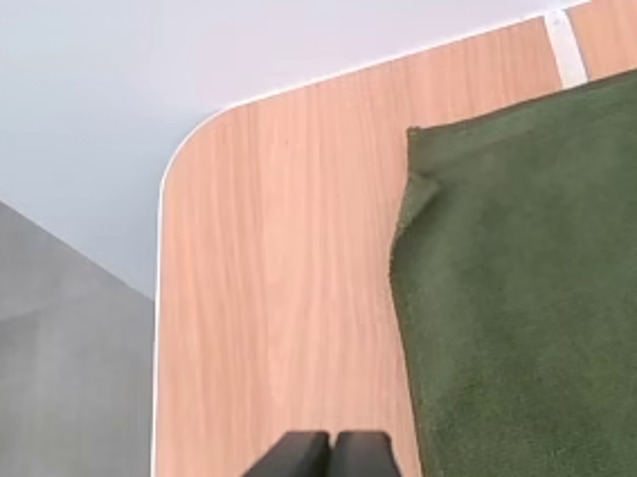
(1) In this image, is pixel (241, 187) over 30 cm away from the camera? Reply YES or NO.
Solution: YES
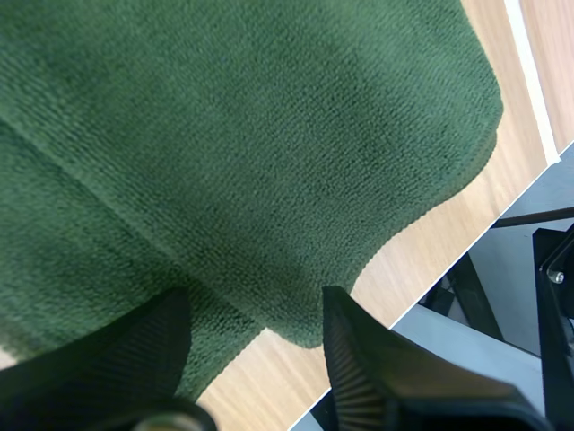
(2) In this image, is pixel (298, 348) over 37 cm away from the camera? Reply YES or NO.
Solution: NO
